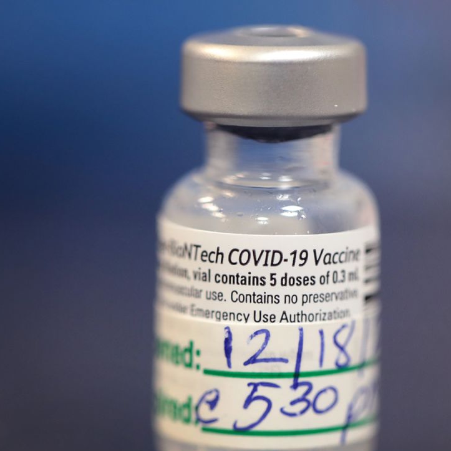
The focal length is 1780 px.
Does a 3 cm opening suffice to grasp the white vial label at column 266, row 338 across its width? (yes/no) yes
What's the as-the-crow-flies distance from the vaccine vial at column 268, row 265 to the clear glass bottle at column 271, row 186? ~0.6 cm
